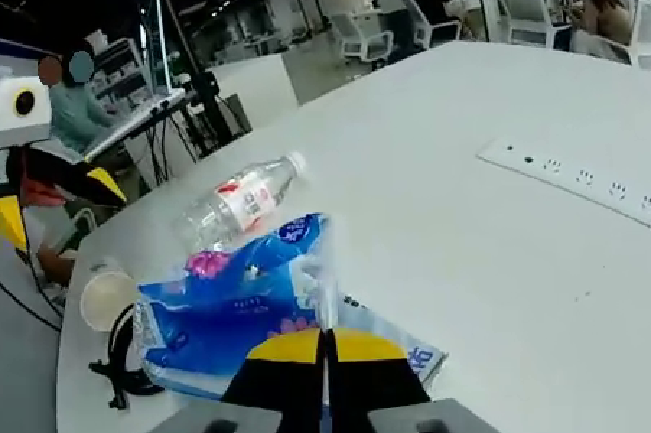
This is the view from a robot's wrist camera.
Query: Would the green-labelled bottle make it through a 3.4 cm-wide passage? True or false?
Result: Not in the image.
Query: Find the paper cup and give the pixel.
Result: 107,293
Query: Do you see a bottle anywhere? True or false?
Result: True.
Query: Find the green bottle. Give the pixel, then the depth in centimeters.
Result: No green bottle visible.
